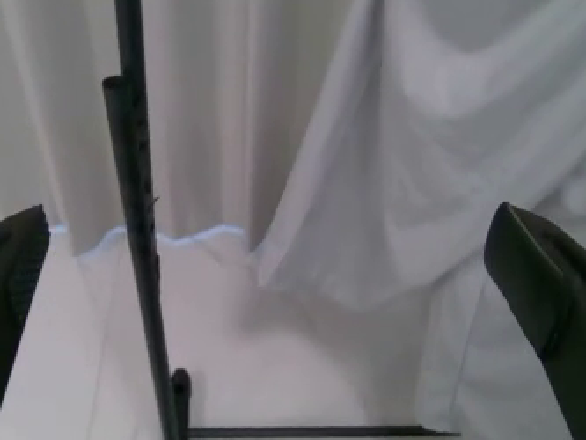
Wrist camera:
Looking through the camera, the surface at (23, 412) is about 992mm away.
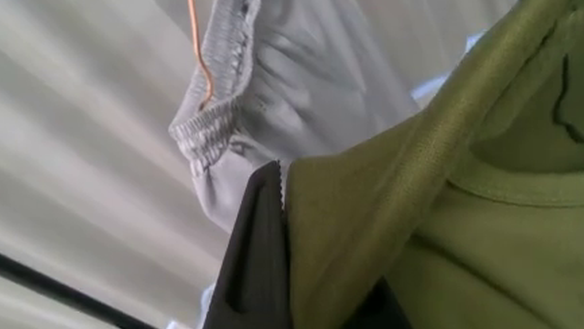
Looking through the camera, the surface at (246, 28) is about 413mm away.
